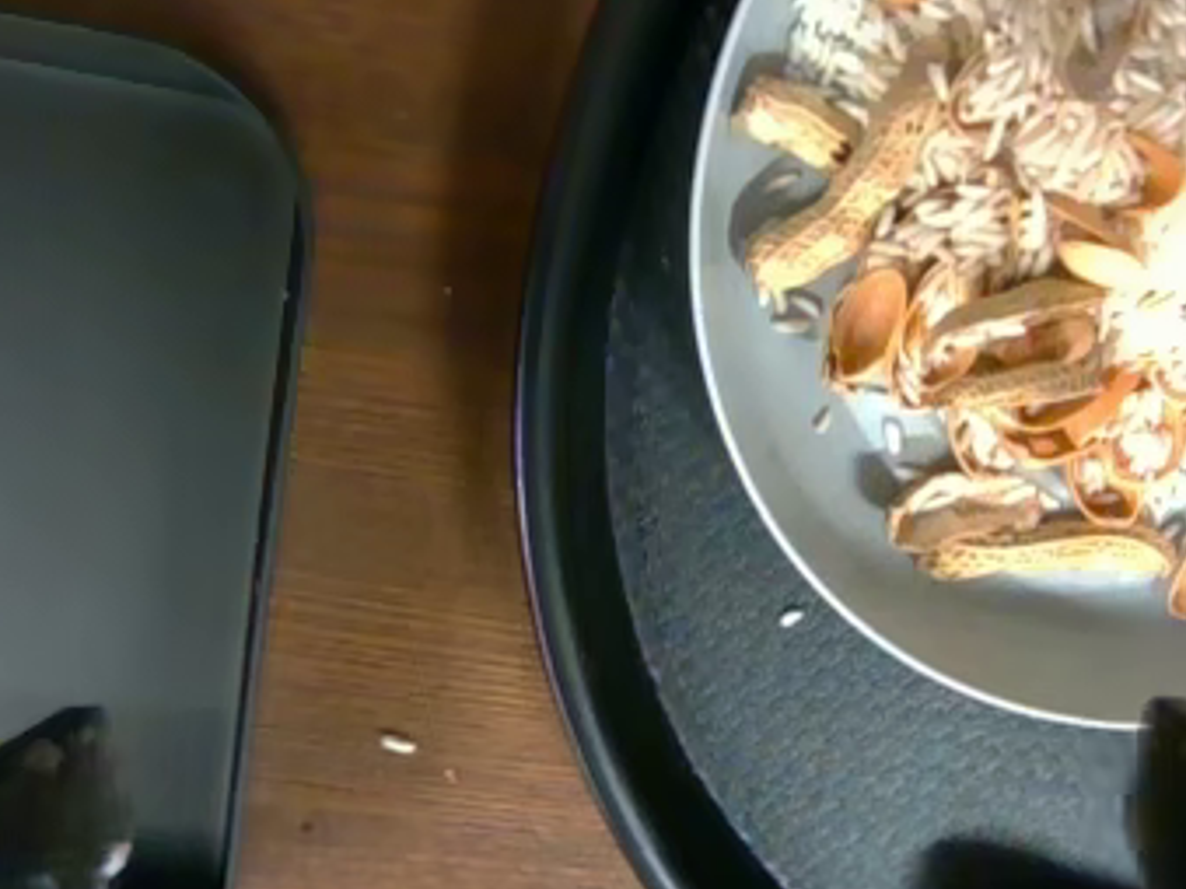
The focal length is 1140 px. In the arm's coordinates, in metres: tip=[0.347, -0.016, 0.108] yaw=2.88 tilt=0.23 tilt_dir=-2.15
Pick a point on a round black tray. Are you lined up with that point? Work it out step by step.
Round black tray: at (869, 827)
Spot straight below the gripper: (586, 417)
Error right in the image: about 0.060 m
Error up in the image: about -0.095 m
Image right, in the arm's axes = (cos(yaw), sin(yaw)) = (cos(2.88), sin(2.88)) = (-0.966, 0.259)
Image up, in the arm's axes = (-sin(yaw), cos(yaw)) = (-0.259, -0.966)
Move = error right * image right + error up * image up = 0.060 * (-0.966, 0.259) + (-0.095) * (-0.259, -0.966) = (-0.033, 0.107) m
Goal = tip + move = (0.347, -0.016) + (-0.033, 0.107) = (0.314, 0.091) m
Distance to move = sqrt((-0.033)^2 + 0.107^2) = 0.112 m
Lined up (within 0.02 m)? 0.112 >= 0.02, so no
